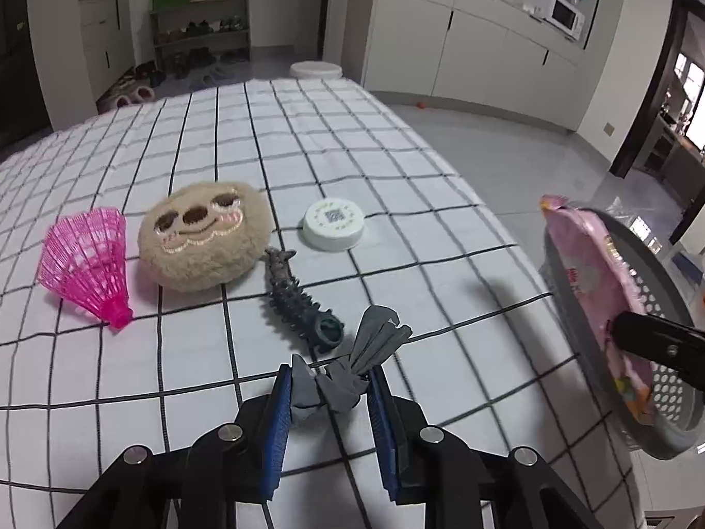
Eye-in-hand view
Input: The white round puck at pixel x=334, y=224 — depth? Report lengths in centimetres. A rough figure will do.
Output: Maybe 19 centimetres.
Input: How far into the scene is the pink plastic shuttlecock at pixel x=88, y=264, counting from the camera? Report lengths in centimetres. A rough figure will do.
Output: It's 14 centimetres away.
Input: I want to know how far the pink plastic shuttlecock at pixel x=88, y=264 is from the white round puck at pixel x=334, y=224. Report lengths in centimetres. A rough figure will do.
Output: ~15 centimetres
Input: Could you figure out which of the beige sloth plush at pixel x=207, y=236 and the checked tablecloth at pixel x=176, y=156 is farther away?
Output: The checked tablecloth is further away.
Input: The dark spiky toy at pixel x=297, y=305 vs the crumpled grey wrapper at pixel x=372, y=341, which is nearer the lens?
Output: That would be the crumpled grey wrapper.
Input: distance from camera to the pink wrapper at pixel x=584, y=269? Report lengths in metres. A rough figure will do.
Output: The camera is 0.12 metres from the pink wrapper at pixel x=584, y=269.
